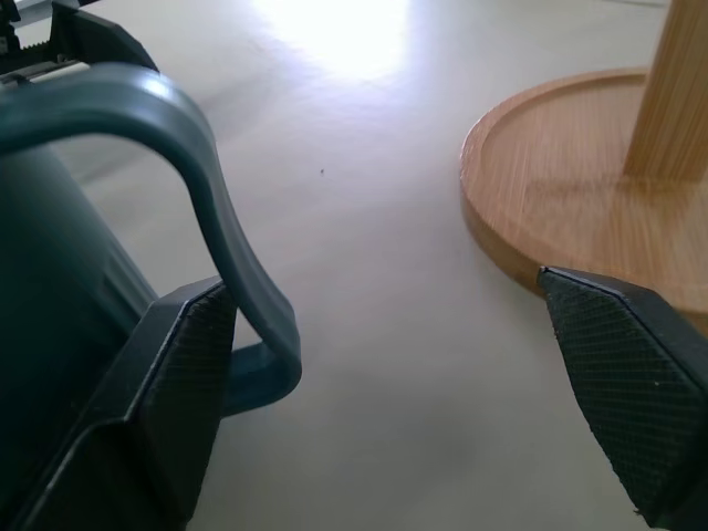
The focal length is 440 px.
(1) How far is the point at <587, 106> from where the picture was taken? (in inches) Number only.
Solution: 6.9
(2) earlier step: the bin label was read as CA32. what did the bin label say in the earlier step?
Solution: it said CA32
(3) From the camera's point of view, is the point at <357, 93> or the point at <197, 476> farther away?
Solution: point at <357, 93>
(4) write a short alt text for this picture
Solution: a robot gripper's black fingers are open beside a dark green mug and a round wooden stand.
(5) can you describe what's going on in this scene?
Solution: two black gripper fingers reach in over a pale, shiny surface. a dark green mug-like item with a big curved handle is on the left, and a round wooden base with an upright post is on the right. a bright light reflects off the surface near the top.
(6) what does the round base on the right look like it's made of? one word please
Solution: wood
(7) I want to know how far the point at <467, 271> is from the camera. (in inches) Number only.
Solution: 5.6
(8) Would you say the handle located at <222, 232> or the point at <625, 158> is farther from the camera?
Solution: point at <625, 158>
